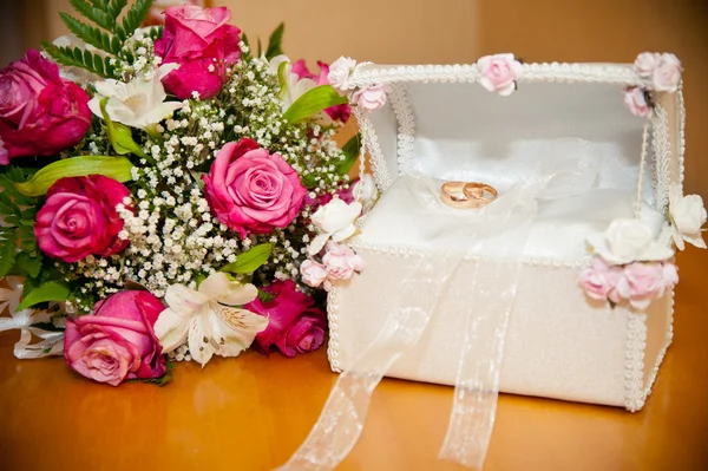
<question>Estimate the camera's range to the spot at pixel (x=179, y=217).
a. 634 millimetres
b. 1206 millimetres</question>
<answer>a. 634 millimetres</answer>
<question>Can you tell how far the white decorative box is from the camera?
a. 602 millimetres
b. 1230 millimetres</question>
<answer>a. 602 millimetres</answer>
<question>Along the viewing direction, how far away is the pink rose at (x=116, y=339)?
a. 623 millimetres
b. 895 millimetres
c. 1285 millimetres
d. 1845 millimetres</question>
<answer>a. 623 millimetres</answer>
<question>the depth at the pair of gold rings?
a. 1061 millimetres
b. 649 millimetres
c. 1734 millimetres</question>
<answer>b. 649 millimetres</answer>
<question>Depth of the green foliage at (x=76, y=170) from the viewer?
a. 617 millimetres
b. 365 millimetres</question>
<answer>a. 617 millimetres</answer>
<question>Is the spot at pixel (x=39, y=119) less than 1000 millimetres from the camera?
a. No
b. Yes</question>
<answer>b. Yes</answer>
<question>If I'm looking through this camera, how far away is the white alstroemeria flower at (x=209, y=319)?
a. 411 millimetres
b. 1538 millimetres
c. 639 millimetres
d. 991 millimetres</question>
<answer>c. 639 millimetres</answer>
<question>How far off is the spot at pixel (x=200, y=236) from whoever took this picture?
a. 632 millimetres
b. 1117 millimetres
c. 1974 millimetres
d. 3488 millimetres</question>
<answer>a. 632 millimetres</answer>
